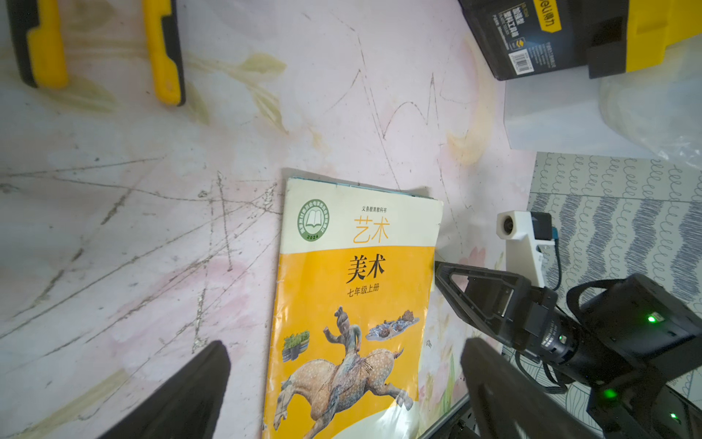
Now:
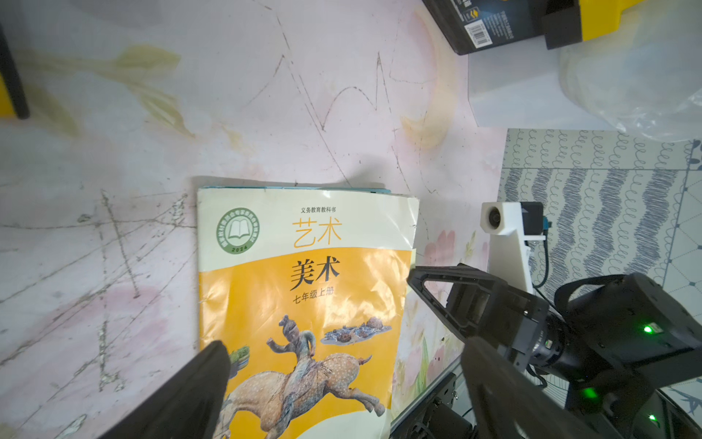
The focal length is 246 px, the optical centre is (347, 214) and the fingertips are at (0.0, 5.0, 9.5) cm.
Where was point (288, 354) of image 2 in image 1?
[339, 345]
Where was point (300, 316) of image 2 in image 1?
[352, 310]
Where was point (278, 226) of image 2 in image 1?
[343, 221]
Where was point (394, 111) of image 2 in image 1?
[442, 127]
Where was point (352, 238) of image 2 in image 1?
[396, 238]
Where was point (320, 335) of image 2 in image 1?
[366, 331]
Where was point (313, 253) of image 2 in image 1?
[367, 250]
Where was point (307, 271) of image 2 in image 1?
[361, 266]
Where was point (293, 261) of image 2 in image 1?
[351, 255]
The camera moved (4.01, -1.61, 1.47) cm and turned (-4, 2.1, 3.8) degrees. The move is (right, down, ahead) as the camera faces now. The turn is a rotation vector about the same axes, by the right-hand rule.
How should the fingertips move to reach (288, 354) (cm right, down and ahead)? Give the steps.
In image 1: (339, 345)
Lens distortion: small
Corrected for the turn = (339, 345) rotated by (4, -2.1, -3.8) degrees = (338, 324)
Parallax in x = 338 − 288 = 50 px
Pixels from centre = 338 − 347 = -9 px
Depth = (focal length × move right − pixels from centre × move ahead) / parallax = (246 × 4.01 − (-9) × 1.47) / 50 = (986.46 − (-13.23)) / 50 = 999.69 / 50 = 20.0 cm
Right of the camera ≈ -4.8 cm
Down from the camera ≈ 10.6 cm
Offset = (right, down, depth) − fingertips = (-4.8, 10.6, 20.0) − (0.0, 5.0, 9.5) = (-4.8, 5.6, 10.5) cm
Between the fingers? no
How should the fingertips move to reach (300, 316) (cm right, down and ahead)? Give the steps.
In image 1: (352, 310)
Lens distortion: small
Corrected for the turn = (352, 310) rotated by (4, -2.1, -3.8) degrees = (349, 290)
Parallax in x = 349 − 300 = 49 px
Pixels from centre = 349 − 347 = 2 px
Depth = (focal length × move right − pixels from centre × move ahead) / parallax = (246 × 4.01 − 2 × 1.47) / 49 = (986.46 − 2.94) / 49 = 983.52 / 49 = 20.1 cm
Right of the camera ≈ -3.8 cm
Down from the camera ≈ 7.8 cm
Offset = (right, down, depth) − fingertips = (-3.8, 7.8, 20.1) − (0.0, 5.0, 9.5) = (-3.8, 2.8, 10.6) cm
Between the fingers? no
